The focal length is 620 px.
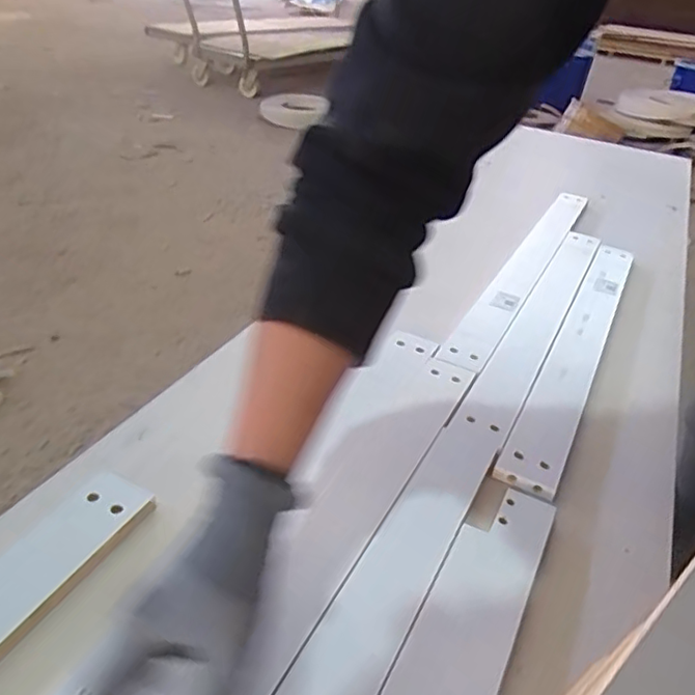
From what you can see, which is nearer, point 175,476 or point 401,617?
point 401,617

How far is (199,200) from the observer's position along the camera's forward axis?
212.3cm

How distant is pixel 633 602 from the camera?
590 millimetres

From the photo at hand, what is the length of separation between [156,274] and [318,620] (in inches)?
51.10

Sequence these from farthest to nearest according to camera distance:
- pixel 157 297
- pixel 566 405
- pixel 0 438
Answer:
pixel 157 297 > pixel 0 438 > pixel 566 405

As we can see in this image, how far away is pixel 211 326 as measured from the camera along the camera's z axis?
4.741 ft

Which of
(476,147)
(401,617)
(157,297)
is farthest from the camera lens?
(157,297)

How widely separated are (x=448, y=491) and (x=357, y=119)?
428 millimetres

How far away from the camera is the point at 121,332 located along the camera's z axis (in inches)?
54.92

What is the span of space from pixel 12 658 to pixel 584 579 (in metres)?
0.50

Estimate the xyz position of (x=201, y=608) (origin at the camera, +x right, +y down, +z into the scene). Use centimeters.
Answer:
(-8.3, 14.9, 35.4)

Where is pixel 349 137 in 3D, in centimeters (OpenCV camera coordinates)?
(0.1, -12.3, 36.1)

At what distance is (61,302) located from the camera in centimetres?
151.0

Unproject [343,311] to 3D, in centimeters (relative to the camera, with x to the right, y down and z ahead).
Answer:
(-0.2, -2.3, 40.1)

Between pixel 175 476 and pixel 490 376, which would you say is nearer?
pixel 175 476

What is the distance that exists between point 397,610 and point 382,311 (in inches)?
10.80

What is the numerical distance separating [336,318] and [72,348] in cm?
109.9

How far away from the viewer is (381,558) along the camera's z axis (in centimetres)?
57.1

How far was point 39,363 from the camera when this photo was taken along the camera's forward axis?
4.142 ft

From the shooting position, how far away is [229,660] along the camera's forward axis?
0.34 m

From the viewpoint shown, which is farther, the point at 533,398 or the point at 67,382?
the point at 67,382

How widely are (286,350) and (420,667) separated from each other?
0.29 meters

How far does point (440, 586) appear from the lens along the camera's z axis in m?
0.56
